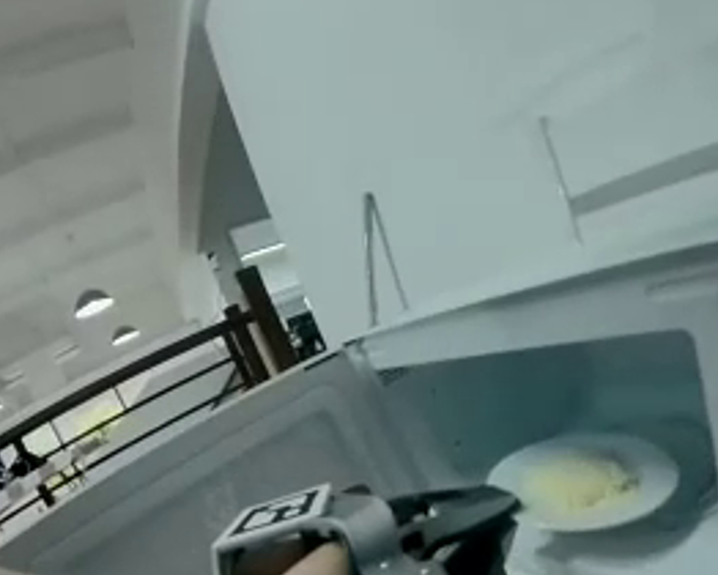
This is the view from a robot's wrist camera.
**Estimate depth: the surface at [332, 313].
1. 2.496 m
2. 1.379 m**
2

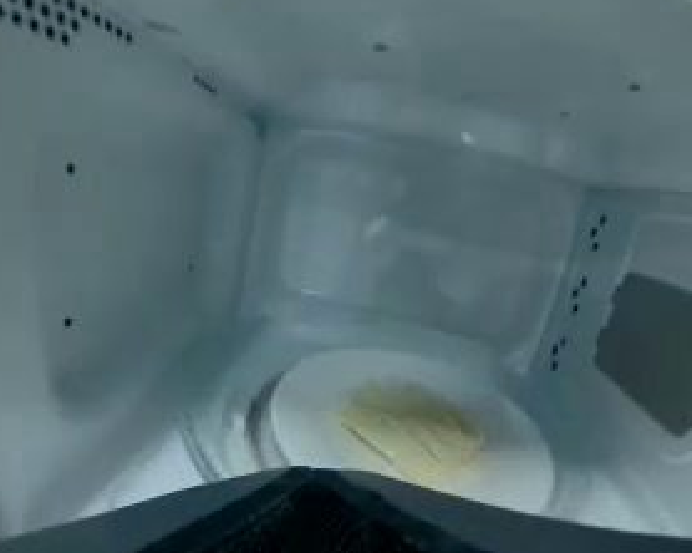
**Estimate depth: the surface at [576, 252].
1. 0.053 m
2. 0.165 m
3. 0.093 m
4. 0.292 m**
4

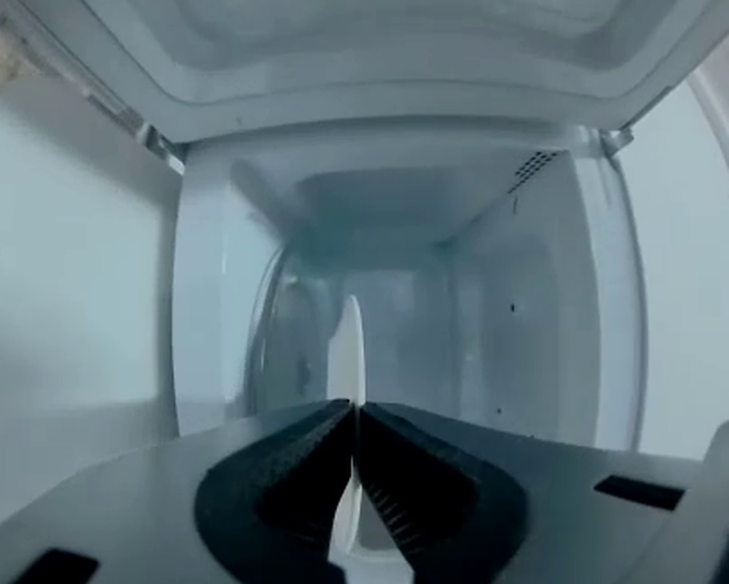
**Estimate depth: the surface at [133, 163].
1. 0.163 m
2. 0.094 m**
2

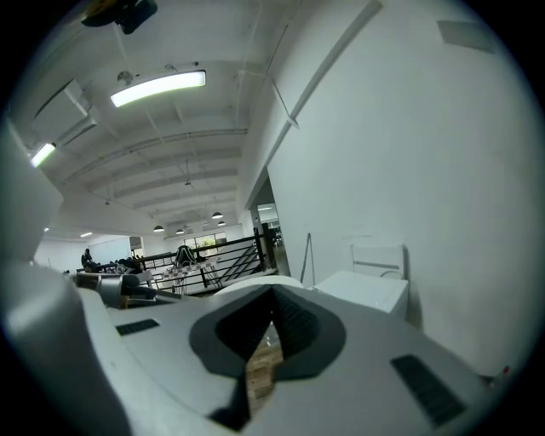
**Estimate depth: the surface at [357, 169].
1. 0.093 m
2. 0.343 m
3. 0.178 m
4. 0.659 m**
4

